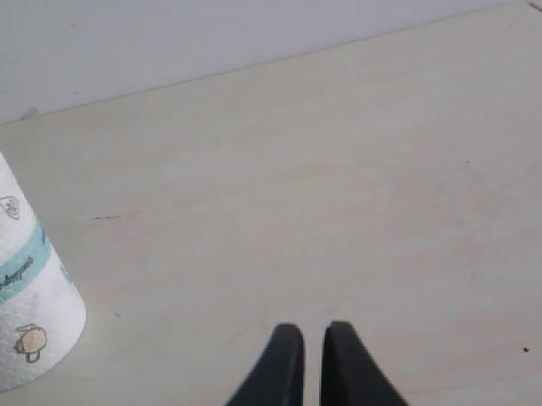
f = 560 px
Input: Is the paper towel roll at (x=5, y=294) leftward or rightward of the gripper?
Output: left
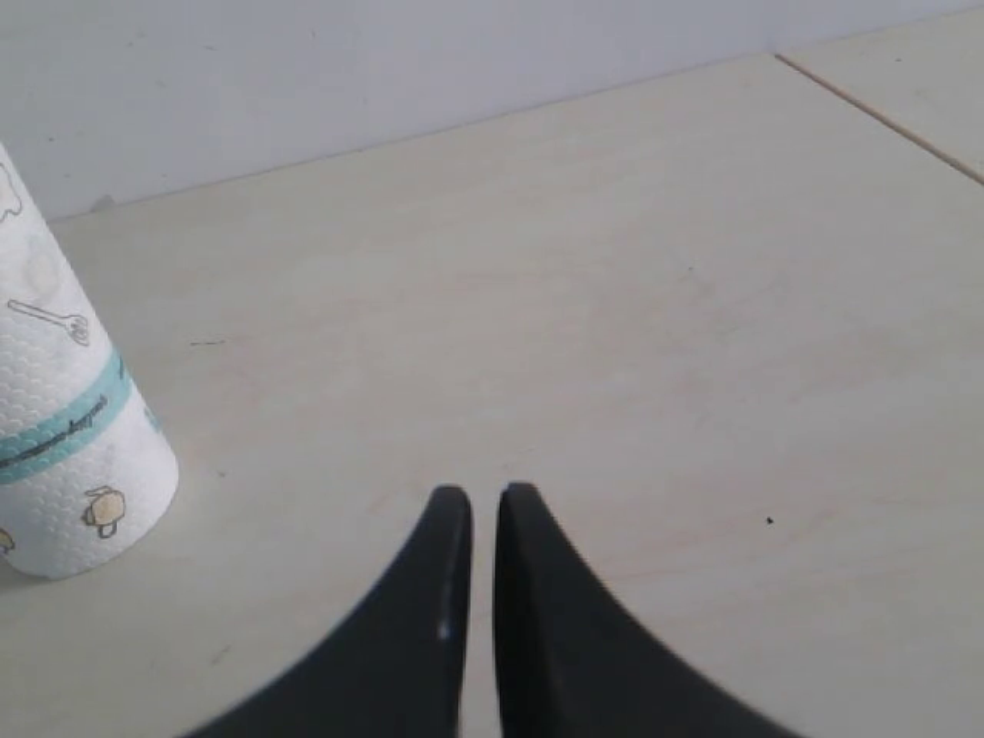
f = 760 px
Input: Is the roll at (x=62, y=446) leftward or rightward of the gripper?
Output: left
